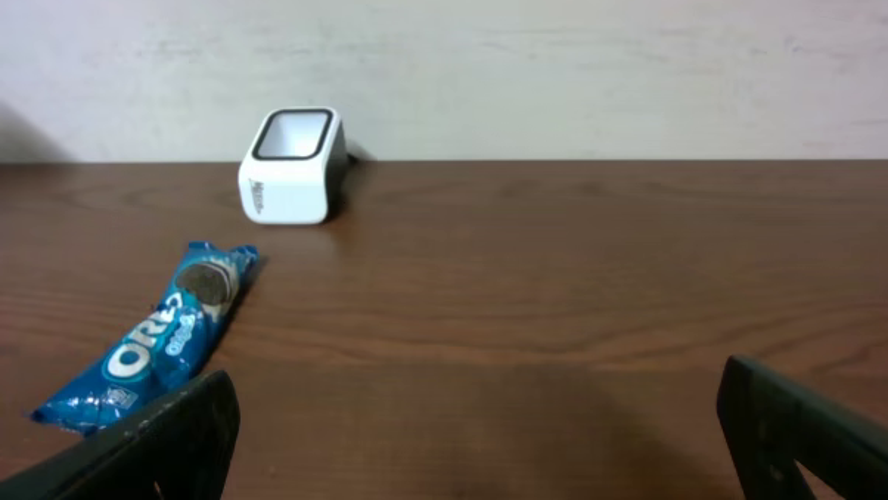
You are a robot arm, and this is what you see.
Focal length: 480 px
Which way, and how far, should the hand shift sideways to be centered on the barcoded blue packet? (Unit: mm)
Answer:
197 left
